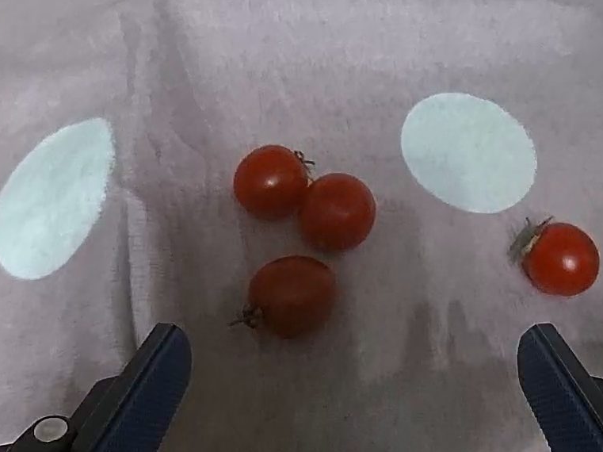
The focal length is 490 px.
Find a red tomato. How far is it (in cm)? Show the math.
Pixel: (340, 211)
Edges: (304, 199), (371, 228)
Size in pixels = √((371 − 304)² + (228 − 199)²) = 73 px
True size ≈ 2.7 cm
Depth = focal length × true size / size in pixels = 490 × 2.7 / 73 = 18.1 cm
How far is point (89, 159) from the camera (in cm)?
15.8
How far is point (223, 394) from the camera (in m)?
0.147
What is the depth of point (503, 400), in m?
0.163
